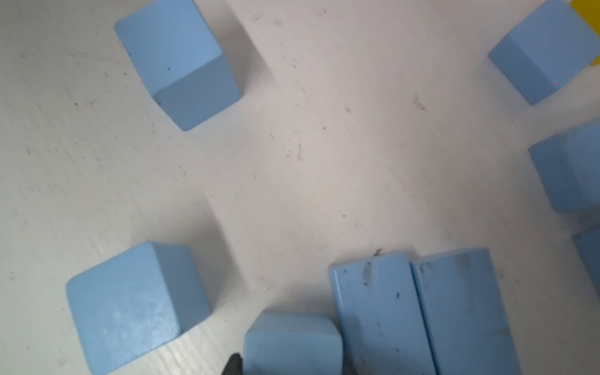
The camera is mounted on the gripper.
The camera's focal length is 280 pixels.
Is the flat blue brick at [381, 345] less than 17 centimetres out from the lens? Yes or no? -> Yes.
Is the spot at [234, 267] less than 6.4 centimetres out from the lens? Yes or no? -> No.
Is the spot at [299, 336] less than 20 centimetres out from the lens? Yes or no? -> Yes.
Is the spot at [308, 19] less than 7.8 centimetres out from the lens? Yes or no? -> No.
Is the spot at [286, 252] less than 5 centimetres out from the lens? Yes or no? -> No.
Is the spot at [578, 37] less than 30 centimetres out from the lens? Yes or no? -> Yes.
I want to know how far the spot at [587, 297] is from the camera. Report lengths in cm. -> 11.8
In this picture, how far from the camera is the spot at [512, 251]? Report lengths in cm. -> 12.2
